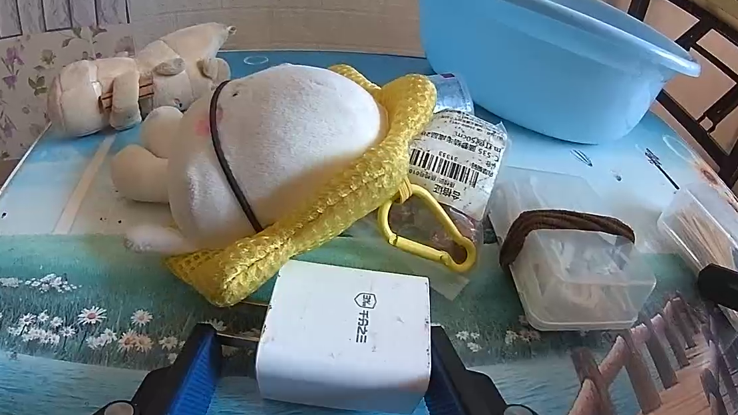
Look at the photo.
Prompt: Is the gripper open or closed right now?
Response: It is partly open, with its jaws apart on either side of an object.

Prompt: What's the range from the camera to the white charger block at pixel (347, 335)? I need it in centimeters. Roughly is fine. Write numbers in words.
Response: ten centimetres

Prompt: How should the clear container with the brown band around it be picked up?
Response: Grip it gently by its sides so the thin plastic isn't crushed and the band stays on.

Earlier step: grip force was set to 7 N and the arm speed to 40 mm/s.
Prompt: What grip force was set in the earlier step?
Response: The grip force was set to 7 N.

Prompt: Can you tell whether the white charger block at pixel (347, 335) is broader than 3 centimetres? Return a boolean.
Response: true

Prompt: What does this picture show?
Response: A gripper's jaws are on either side of a white block on a table with a flowery lakeside print, with soft toys, a labelled packet, clear plastic containers and a light blue basin around it.

